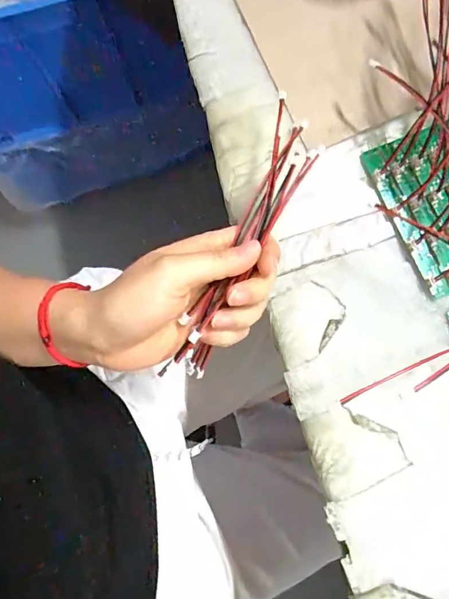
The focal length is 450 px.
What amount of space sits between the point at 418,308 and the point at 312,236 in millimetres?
95

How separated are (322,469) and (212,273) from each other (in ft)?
0.529

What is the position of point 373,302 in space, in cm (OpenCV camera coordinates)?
(11.1, 0.2, 32.2)

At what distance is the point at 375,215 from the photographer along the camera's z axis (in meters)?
0.329

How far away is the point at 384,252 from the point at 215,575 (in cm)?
40.3

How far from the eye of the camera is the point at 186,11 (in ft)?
1.172

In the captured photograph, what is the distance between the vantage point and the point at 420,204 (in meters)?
0.321

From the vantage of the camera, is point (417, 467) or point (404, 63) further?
point (404, 63)

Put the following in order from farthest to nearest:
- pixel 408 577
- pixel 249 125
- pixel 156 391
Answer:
pixel 156 391
pixel 249 125
pixel 408 577

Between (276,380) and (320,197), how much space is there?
1.001 ft

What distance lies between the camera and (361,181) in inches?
13.03

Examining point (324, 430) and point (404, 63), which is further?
point (404, 63)

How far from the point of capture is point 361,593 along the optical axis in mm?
299

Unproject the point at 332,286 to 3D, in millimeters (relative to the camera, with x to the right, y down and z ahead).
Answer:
(80, -10, 322)

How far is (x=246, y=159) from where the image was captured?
0.339m

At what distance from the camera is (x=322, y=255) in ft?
1.069

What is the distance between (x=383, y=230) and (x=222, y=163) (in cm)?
13.4

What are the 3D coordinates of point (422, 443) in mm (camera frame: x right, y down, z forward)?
(139, 101, 305)

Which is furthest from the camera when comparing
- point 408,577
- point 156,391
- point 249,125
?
point 156,391

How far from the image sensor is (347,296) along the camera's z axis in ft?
1.055

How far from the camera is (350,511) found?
11.94 inches

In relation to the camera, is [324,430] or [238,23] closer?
[324,430]

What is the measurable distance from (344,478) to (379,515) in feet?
0.109
